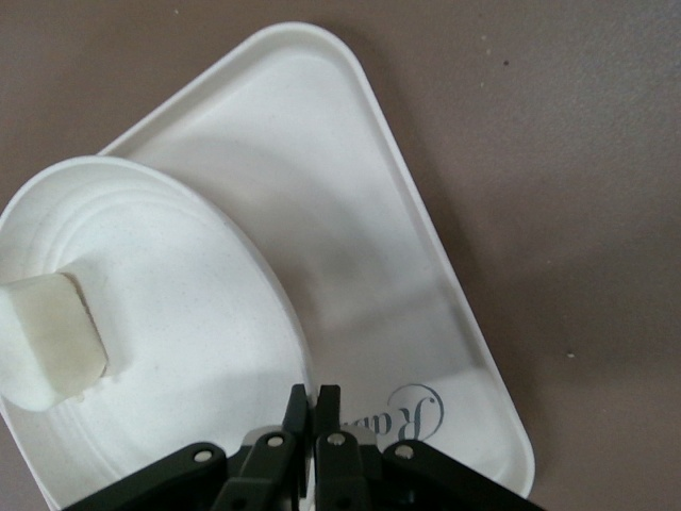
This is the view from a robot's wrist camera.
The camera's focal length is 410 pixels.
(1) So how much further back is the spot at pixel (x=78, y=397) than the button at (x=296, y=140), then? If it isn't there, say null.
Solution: null
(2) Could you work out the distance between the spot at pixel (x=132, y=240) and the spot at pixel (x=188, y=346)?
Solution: 2.3 inches.
